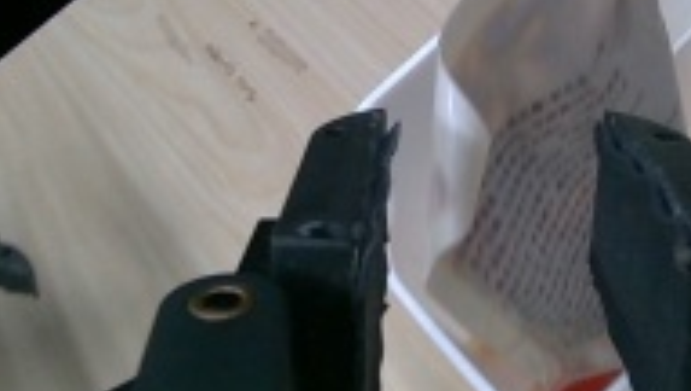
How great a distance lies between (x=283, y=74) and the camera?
14.37 inches

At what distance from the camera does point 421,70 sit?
0.214m

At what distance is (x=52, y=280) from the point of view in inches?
14.28

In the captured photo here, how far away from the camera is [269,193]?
336mm

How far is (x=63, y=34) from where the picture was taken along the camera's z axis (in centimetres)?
44.7

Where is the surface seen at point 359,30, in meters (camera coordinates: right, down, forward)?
(0.007, -0.076, 0.359)

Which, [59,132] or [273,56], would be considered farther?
[59,132]

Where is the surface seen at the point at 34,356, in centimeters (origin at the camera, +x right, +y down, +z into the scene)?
(-12.8, 6.6, 34.6)

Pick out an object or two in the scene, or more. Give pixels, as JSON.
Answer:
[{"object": "spouted pouch", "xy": [566, 99]}]

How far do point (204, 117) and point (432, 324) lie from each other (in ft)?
0.621

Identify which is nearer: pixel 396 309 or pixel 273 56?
pixel 396 309

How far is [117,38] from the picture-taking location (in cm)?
42.7

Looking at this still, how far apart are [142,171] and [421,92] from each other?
191 millimetres

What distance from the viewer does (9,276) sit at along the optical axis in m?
0.271

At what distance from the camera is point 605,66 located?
140 millimetres

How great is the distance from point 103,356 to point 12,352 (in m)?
0.048

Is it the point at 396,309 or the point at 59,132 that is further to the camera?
the point at 59,132

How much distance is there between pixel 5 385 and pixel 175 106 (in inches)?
5.47
